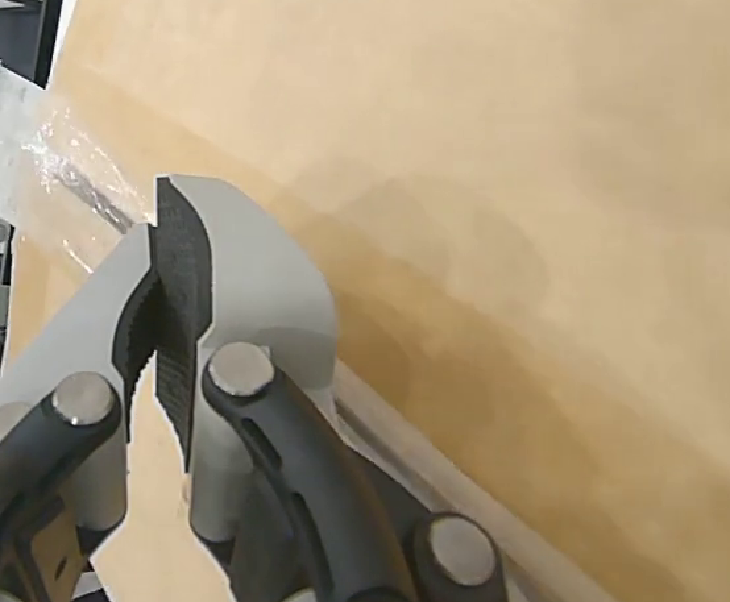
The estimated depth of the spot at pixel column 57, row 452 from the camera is 3 inches.
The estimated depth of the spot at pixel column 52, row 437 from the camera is 3 inches.
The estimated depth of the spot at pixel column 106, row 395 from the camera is 3 inches.
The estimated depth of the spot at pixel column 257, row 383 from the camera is 3 inches.
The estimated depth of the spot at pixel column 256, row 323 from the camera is 3 inches.
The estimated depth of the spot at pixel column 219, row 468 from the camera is 3 inches.
